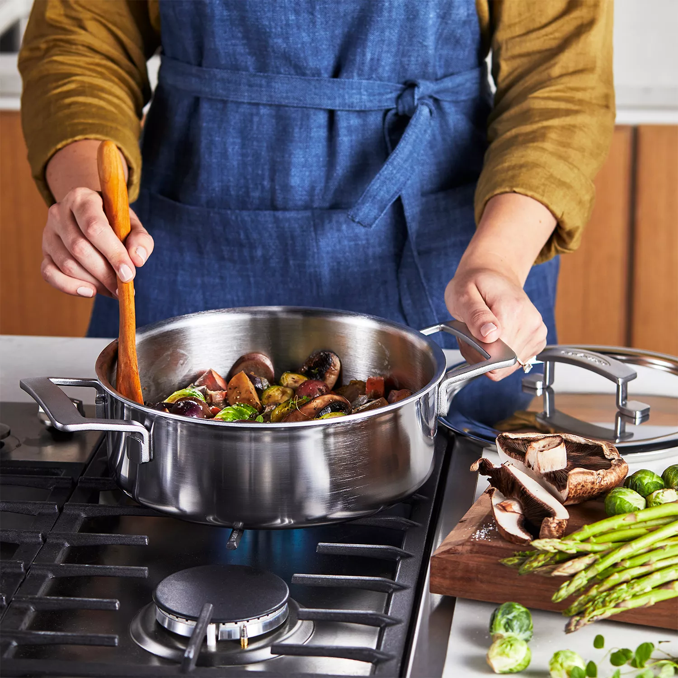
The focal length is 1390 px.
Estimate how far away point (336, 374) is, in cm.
123.5
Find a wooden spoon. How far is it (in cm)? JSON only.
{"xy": [124, 289], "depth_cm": 115.5}
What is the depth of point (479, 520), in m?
1.023
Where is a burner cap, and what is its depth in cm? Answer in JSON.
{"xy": [221, 593], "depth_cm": 96.1}
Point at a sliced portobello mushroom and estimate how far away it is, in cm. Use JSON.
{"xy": [565, 463], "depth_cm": 105.5}
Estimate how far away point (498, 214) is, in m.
1.358
